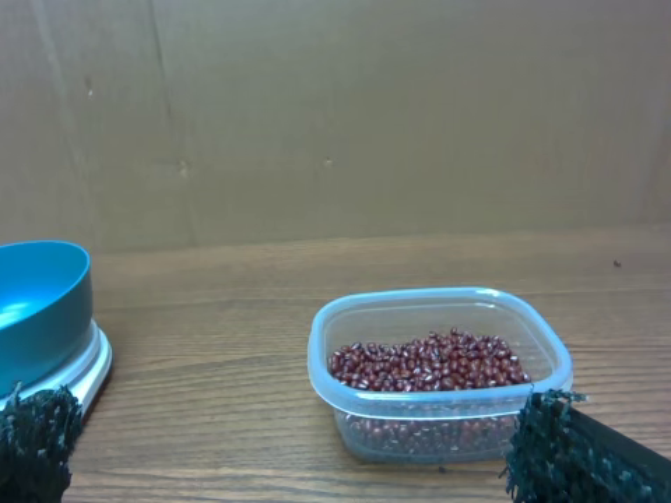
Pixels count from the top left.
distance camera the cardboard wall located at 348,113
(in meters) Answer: about 0.566 m
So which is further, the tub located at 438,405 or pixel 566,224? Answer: pixel 566,224
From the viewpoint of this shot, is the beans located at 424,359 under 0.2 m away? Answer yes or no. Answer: no
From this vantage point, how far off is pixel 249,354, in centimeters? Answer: about 41.3 cm
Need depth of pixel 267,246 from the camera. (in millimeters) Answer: about 625 mm
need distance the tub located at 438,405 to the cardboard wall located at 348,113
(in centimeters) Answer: about 40.4 cm
